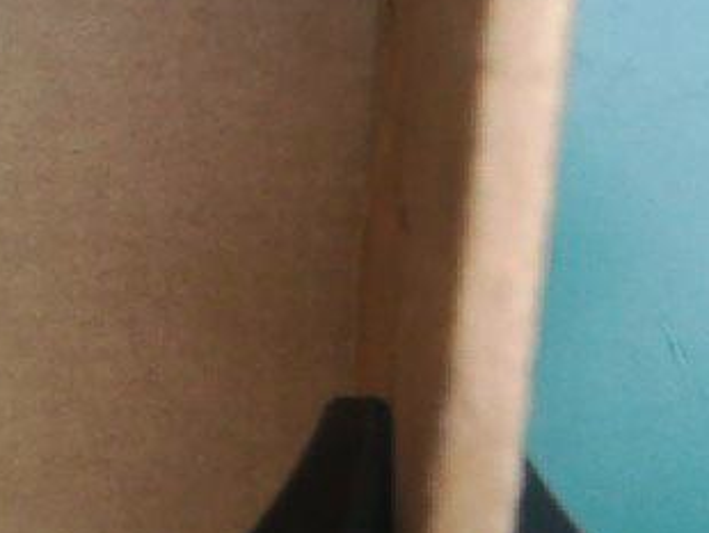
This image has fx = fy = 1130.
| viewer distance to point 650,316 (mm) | 178 |
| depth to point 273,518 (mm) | 94 |
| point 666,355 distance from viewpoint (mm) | 180 |
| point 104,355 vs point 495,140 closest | point 495,140 |
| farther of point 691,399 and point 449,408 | point 691,399 |
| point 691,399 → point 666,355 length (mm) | 8 |
